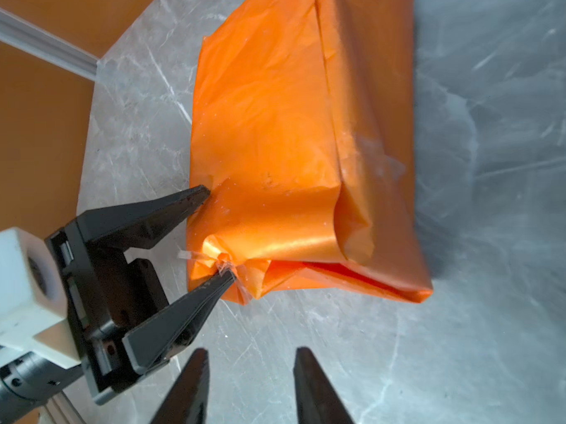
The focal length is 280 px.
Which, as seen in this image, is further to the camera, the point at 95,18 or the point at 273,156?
the point at 95,18

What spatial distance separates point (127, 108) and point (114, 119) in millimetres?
59

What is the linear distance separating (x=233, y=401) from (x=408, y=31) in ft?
1.01

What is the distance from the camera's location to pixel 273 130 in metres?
0.16

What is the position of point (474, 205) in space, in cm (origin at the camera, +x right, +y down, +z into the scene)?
(10.8, -0.4, 17.3)

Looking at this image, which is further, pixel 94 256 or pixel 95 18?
pixel 95 18

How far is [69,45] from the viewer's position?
2.078 ft

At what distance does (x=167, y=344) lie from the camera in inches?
5.99

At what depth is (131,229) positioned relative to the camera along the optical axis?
0.18 metres

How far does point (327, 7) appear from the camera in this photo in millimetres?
151

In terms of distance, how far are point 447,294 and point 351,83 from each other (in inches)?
4.91

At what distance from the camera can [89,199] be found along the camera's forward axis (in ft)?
1.86

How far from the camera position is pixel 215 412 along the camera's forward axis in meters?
0.27

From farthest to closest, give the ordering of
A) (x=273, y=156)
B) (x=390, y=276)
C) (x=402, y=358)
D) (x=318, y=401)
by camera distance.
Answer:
1. (x=402, y=358)
2. (x=273, y=156)
3. (x=390, y=276)
4. (x=318, y=401)

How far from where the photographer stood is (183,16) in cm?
41.3

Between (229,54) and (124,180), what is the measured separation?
36.6 centimetres

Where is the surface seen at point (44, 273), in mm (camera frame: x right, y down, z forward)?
(-98, 24, 104)

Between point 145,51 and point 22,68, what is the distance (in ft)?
1.20

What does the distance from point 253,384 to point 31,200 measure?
0.65 metres

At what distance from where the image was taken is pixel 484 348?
163 millimetres

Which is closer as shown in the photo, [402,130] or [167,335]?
[167,335]

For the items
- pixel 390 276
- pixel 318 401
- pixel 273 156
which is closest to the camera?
pixel 318 401

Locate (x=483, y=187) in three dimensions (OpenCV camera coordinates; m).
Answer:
(0.112, -0.013, 0.172)
